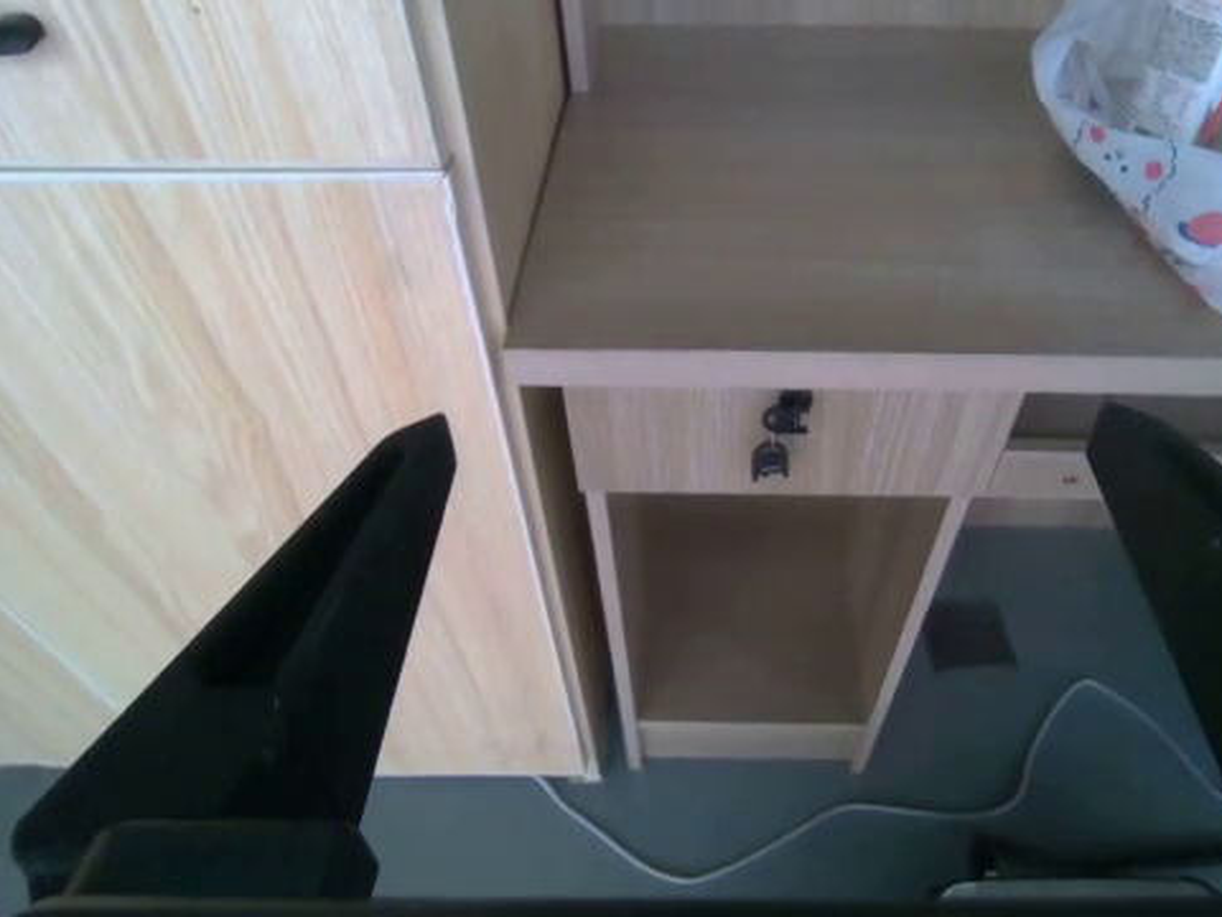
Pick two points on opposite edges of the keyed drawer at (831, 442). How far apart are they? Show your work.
True span ≈ 28.8 cm
Endpoints: (573, 439), (1001, 445)
Span in the image = √((1001 − 573)² + (445 − 439)²) = 428 px
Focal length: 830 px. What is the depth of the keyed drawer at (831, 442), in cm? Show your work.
Distance = focal length × true span ÷ span in the image = 830 × 28.8 ÷ 428 = 55.9 cm
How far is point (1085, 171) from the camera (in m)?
0.612
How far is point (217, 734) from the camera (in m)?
0.075
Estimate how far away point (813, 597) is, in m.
1.040
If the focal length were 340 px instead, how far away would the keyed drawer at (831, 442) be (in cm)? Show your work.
Distance = focal length × true span ÷ span in the image = 340 × 28.8 ÷ 428 = 22.9 cm
